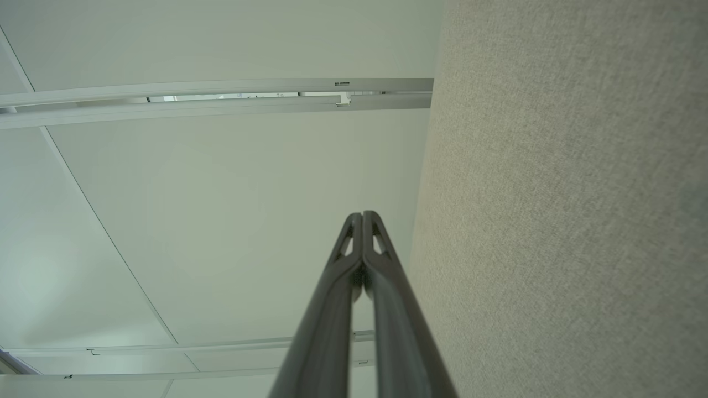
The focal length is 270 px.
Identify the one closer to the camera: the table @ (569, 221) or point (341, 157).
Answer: the table @ (569, 221)
